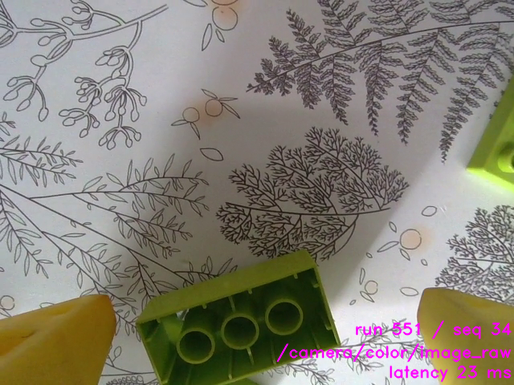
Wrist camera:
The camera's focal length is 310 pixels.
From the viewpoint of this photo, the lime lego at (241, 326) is 11.4 cm away.
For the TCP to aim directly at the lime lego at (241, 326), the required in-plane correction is 0.9 cm to the left and 2.2 cm down.
